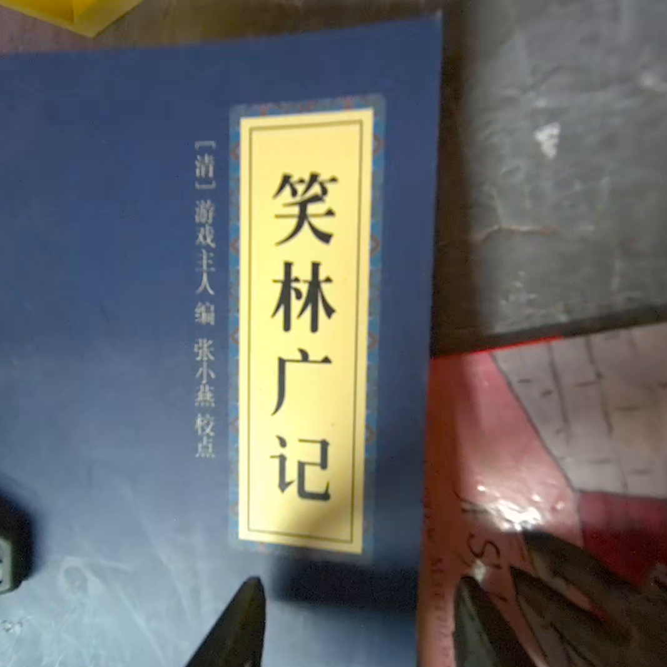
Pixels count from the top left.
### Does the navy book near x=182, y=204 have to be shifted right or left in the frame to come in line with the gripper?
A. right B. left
A.

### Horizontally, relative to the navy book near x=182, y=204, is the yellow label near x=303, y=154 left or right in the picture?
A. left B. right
B.

